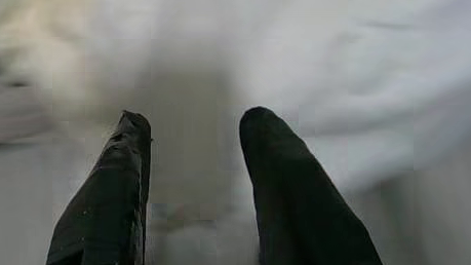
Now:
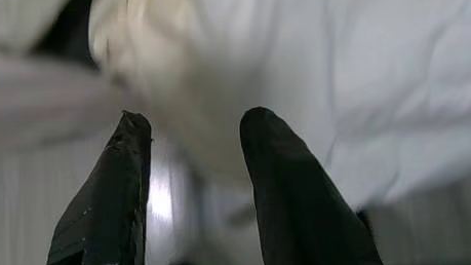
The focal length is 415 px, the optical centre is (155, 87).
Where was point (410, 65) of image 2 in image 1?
[318, 75]
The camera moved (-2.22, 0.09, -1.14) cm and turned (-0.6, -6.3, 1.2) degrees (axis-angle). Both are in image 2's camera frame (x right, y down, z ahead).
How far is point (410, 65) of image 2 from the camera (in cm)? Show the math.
In image 1: (318, 75)
Lens distortion: small
Corrected for the turn = (318, 75) rotated by (0.6, 6.3, -1.2) degrees = (373, 66)
Parallax in x = 373 − 410 = -37 px
Pixels from centre = 373 − 155 = 218 px
Depth = (focal length × move right − pixels from centre × move ahead) / parallax = (415 × (-2.22) − 218 × (-1.14)) / (-37) = (-921.3 − (-248.52)) / (-37) = -672.78 / (-37) = 18.2 cm
